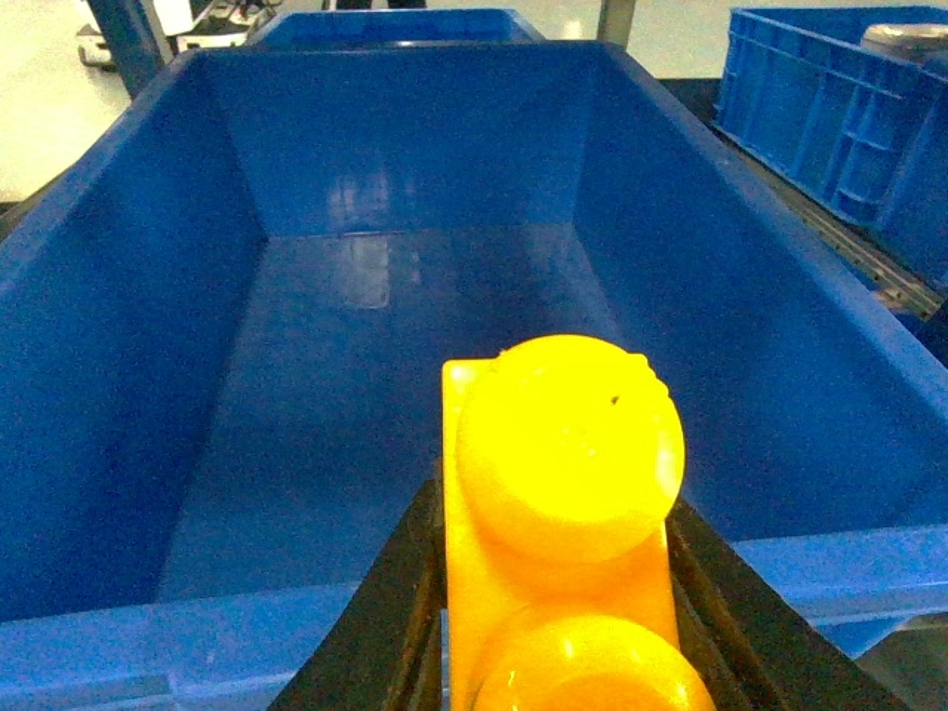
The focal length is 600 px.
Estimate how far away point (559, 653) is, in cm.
6.5
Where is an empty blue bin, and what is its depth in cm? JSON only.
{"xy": [385, 311], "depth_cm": 50.8}
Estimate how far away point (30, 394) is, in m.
0.242
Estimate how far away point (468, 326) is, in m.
0.494
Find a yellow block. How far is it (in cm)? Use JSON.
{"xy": [565, 517], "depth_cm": 6.5}
